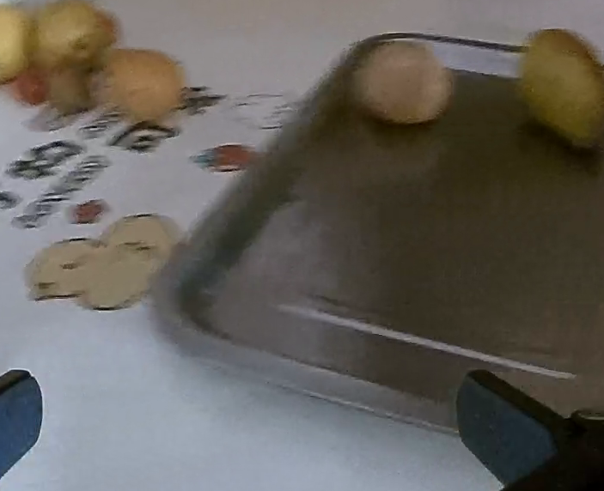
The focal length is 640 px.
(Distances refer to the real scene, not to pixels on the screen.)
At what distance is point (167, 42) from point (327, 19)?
12.7 cm

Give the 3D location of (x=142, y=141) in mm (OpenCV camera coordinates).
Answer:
(-92, -60, 358)

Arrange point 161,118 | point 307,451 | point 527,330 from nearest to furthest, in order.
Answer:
point 307,451 < point 527,330 < point 161,118

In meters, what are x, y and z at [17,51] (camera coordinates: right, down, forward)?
(-0.200, -0.138, 0.408)

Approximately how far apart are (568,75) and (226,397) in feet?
0.784

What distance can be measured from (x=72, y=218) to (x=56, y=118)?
11.0 centimetres

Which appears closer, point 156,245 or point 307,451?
point 307,451

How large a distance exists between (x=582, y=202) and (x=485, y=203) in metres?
0.051

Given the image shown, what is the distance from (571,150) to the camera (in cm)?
32.9

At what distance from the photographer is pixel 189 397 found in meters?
0.230

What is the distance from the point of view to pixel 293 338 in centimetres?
24.8

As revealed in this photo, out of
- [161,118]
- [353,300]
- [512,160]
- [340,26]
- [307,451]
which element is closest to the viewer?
[307,451]

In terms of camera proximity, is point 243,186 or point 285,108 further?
point 285,108

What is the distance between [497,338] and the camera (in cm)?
24.1

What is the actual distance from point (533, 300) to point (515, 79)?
0.644 feet

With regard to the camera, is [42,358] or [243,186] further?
[243,186]

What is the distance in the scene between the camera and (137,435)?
216mm

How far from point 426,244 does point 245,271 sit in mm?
81

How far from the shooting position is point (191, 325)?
23.8cm

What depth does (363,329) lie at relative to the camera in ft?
0.822

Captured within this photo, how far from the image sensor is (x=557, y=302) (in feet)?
0.822

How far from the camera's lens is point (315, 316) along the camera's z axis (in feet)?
0.842

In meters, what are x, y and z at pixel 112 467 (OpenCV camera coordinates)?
(-0.064, 0.078, 0.207)
